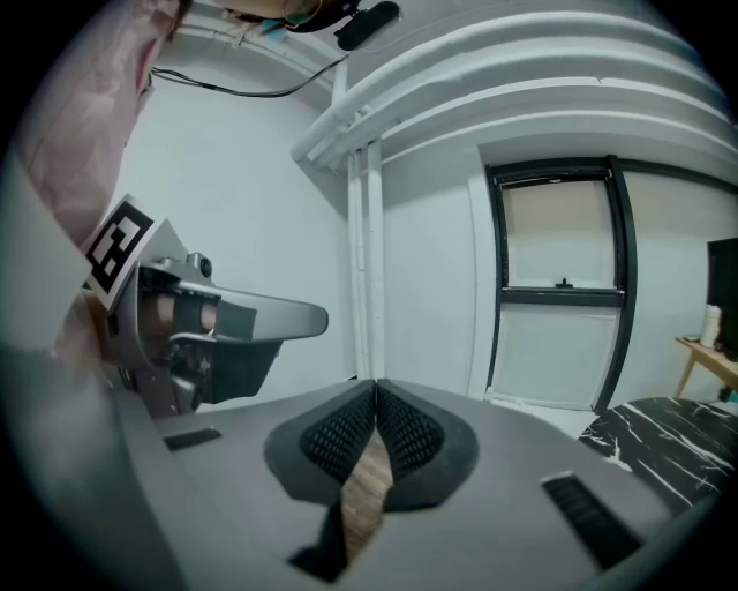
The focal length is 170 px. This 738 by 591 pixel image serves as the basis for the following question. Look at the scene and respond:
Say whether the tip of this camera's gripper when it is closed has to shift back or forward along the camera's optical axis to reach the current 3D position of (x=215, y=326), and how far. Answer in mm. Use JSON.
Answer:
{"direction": "back", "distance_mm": 25}

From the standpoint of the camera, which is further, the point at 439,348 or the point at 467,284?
the point at 439,348

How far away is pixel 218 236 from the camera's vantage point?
773 millimetres

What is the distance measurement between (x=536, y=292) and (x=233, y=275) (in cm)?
182.9

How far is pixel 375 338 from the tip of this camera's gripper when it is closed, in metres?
1.00

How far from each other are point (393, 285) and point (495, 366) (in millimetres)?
963

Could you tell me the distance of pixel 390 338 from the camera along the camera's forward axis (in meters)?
1.30

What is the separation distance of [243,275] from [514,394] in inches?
79.23

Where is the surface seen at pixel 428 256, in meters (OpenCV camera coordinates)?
(0.331, -0.230, 1.039)

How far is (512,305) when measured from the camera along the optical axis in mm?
982

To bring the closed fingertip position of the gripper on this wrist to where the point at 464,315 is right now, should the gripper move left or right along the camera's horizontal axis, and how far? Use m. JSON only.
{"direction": "right", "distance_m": 0.519}

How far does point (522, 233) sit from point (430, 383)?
3.902ft

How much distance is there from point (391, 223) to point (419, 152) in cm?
53.1

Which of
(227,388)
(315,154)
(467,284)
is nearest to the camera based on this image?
(227,388)

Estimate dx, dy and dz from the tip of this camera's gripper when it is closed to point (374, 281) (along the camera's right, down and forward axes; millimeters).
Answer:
(4, -132, 942)

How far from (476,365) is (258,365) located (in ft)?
3.62

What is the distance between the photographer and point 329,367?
137.0cm

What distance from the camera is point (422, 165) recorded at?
973 mm

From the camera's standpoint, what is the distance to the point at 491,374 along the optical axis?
1049mm

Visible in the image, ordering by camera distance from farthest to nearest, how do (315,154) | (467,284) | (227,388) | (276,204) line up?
1. (315,154)
2. (276,204)
3. (467,284)
4. (227,388)

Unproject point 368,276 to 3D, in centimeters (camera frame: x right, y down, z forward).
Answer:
(-3.9, -11.0, 108.0)

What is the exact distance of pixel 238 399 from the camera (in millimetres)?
828

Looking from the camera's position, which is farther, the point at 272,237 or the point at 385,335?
the point at 385,335

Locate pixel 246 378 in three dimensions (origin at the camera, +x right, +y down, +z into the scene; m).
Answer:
(-0.101, 0.066, 0.111)

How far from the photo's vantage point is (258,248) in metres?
0.96

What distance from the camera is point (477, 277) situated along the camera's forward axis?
860 millimetres

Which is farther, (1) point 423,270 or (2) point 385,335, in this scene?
(2) point 385,335
